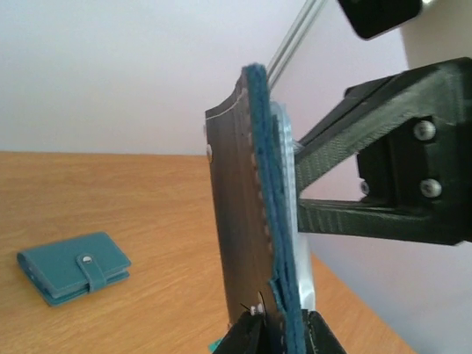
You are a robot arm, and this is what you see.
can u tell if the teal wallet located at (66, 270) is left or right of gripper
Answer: left
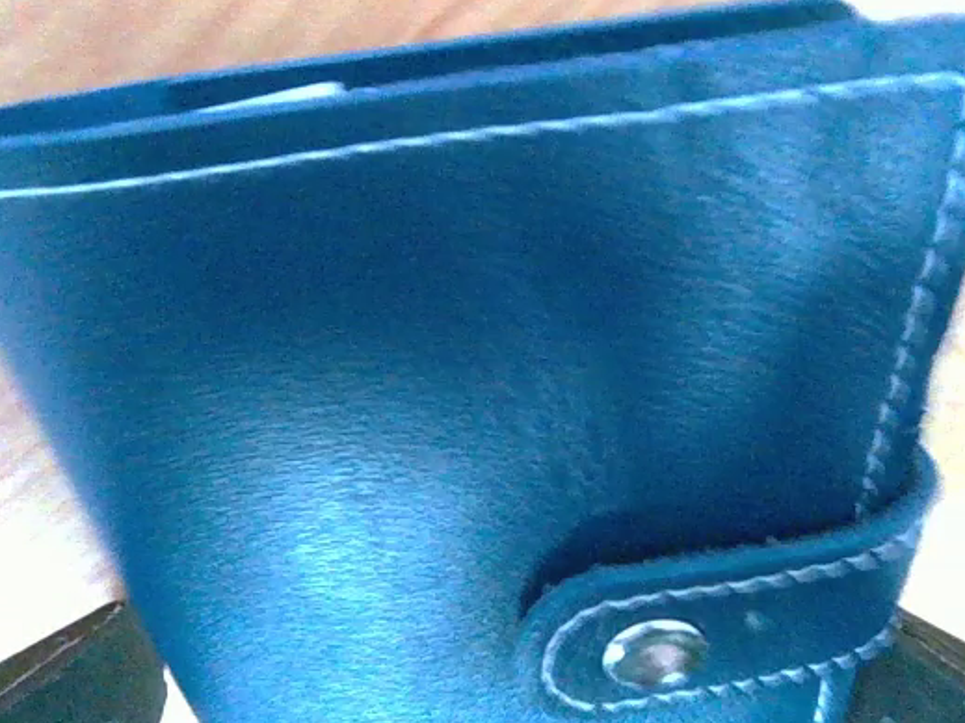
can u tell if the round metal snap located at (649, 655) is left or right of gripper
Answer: right
